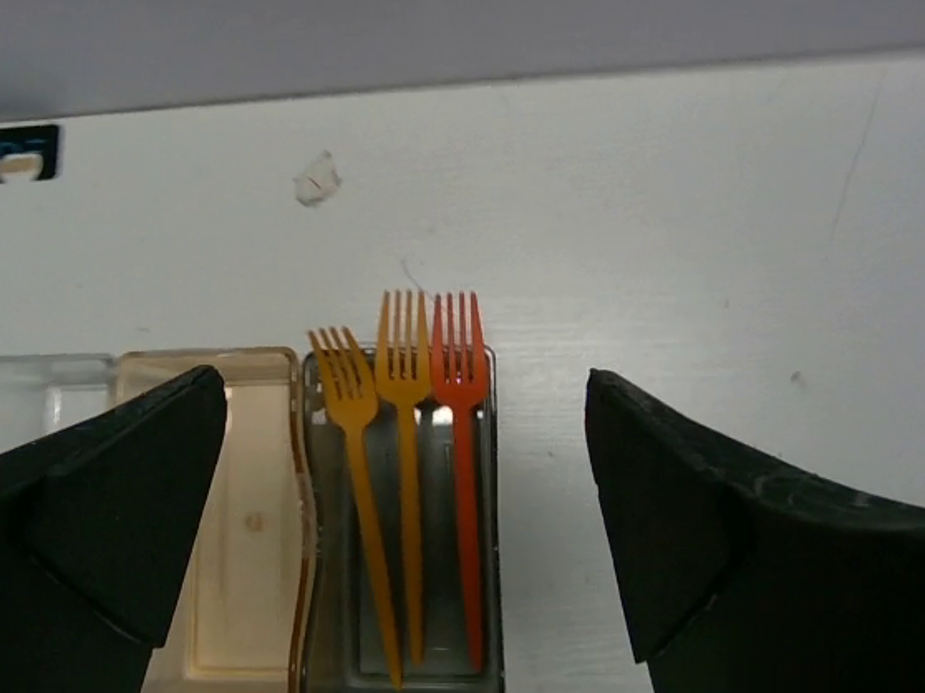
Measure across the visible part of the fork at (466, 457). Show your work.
Actual span ≈ 14.8 cm
Edges: (457, 332), (482, 663)
Apparent span = √((482 − 457)² + (663 − 332)²) = 332 px
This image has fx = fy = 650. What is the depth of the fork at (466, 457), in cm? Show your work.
Depth = focal length × actual span / apparent span = 650 × 14.8 / 332 = 29.0 cm
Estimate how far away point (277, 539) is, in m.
0.32
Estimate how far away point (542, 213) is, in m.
0.34
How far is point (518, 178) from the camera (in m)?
0.34
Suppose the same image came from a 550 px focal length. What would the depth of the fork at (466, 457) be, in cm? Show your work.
Depth = focal length × actual span / apparent span = 550 × 14.8 / 332 = 24.5 cm
